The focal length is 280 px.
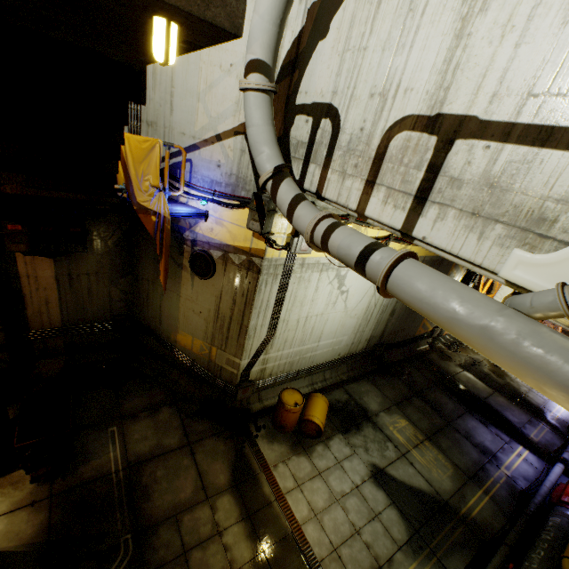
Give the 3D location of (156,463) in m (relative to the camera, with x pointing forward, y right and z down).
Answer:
(7.29, -3.29, 4.59)

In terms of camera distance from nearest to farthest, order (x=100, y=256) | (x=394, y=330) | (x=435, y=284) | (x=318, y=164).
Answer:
(x=435, y=284) → (x=318, y=164) → (x=100, y=256) → (x=394, y=330)

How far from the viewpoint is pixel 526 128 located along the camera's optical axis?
8.71 feet

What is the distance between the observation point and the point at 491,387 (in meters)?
13.7

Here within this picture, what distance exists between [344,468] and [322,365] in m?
3.48

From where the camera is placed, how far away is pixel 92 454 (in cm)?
713

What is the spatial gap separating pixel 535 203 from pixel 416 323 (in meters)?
12.2

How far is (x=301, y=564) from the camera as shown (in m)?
6.21

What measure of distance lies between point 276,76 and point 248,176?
1.93 m

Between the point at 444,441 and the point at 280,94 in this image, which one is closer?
the point at 280,94

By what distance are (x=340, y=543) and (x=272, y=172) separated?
8355mm

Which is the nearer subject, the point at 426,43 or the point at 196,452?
the point at 426,43

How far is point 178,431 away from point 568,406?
8.60 meters

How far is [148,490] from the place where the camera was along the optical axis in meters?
6.75

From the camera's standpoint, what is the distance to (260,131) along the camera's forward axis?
4766 mm

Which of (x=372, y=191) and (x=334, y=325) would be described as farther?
(x=334, y=325)

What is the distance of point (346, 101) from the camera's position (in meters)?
4.39

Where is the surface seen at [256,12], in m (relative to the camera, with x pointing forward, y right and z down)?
(4.05, -0.40, -3.88)

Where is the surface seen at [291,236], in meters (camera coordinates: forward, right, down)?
(7.02, 0.16, -1.17)

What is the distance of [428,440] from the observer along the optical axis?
32.7ft

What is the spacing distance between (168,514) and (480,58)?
31.2 ft

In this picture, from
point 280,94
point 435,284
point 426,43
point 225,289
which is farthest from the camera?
point 225,289

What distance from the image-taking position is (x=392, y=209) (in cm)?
386
